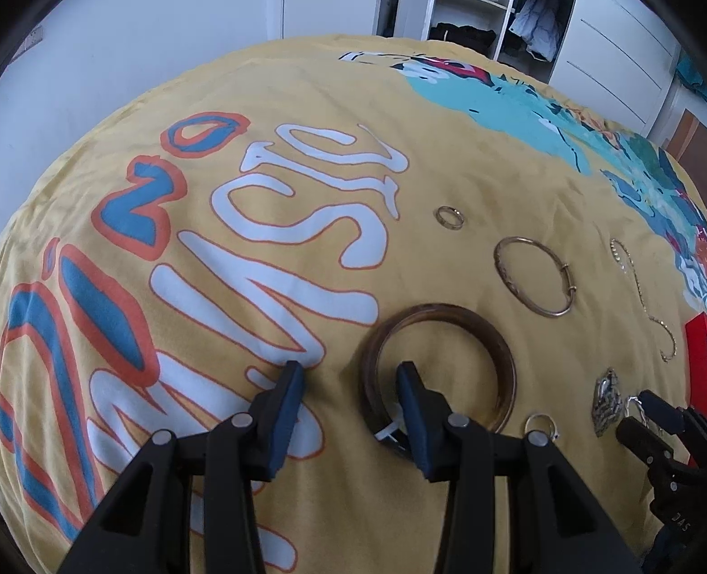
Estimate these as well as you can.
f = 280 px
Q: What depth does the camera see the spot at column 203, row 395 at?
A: 0.089 m.
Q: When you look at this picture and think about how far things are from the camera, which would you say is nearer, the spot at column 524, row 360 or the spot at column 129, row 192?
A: The spot at column 524, row 360.
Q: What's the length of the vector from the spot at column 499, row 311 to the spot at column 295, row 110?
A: 0.243 m.
